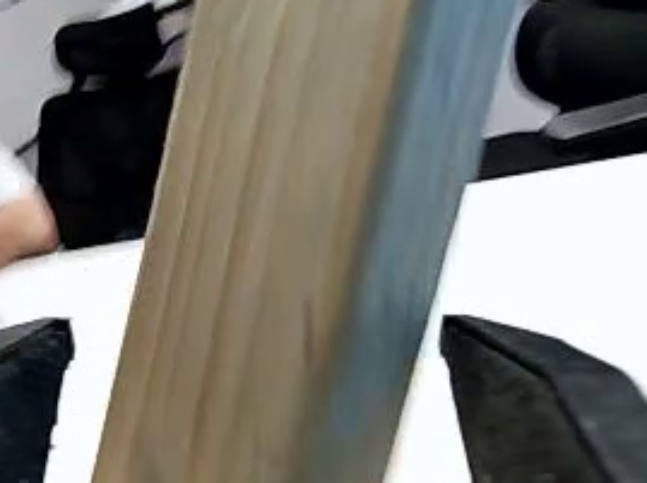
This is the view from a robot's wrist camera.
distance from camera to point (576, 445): 3 inches
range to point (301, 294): 4 inches
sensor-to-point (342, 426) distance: 4 inches
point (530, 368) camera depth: 3 inches
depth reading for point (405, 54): 3 inches
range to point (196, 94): 4 inches
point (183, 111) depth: 4 inches
